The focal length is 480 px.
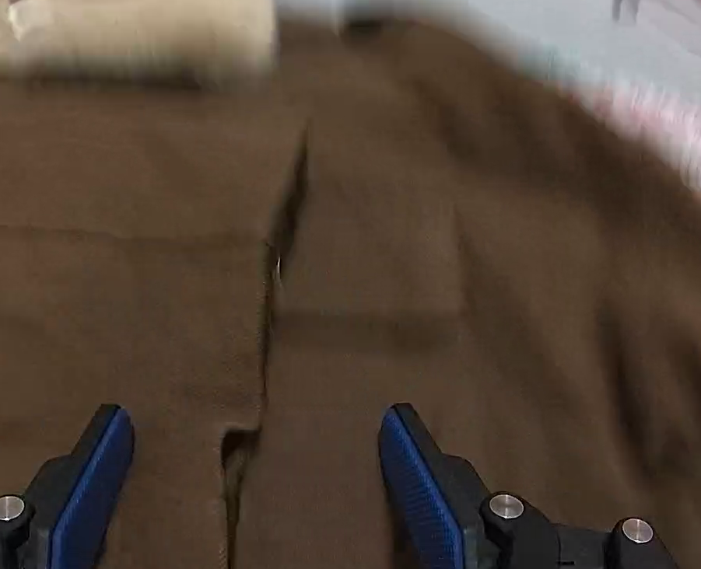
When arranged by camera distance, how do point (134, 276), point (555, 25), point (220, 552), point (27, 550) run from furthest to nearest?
point (555, 25) > point (134, 276) > point (220, 552) > point (27, 550)

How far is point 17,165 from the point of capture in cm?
12.8

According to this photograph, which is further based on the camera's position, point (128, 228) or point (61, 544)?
point (128, 228)

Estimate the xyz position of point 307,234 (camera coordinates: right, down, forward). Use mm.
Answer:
(-13, -15, 147)

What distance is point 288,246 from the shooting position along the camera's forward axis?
0.142m

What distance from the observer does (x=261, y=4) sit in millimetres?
172

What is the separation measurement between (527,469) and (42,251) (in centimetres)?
15.4

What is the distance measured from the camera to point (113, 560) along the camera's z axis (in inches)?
3.15

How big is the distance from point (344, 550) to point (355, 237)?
0.301 feet

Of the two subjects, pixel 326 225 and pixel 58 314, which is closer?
pixel 58 314

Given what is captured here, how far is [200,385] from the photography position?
0.109 m

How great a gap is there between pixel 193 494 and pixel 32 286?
73mm

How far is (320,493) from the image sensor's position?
0.107m

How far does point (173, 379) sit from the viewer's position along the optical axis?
10.8 cm

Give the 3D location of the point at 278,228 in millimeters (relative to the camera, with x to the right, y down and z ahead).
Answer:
(-21, -16, 137)

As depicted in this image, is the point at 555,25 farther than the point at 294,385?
Yes

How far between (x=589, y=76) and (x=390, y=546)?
11.56 inches

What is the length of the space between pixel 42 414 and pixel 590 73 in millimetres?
339

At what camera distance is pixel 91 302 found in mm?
113

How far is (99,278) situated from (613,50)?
0.386m

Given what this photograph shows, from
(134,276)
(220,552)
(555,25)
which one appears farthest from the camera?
(555,25)

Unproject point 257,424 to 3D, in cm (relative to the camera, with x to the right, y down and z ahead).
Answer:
(-2.1, 3.3, 10.8)

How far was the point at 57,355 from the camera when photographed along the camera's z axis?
10.4 cm
